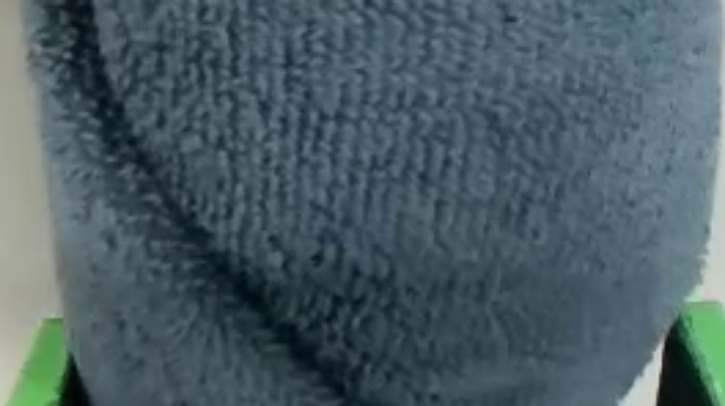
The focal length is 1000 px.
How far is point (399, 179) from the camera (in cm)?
9.5
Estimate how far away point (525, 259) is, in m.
0.102
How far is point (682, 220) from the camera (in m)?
0.112
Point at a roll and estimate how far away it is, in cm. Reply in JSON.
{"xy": [372, 130], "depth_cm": 9.3}
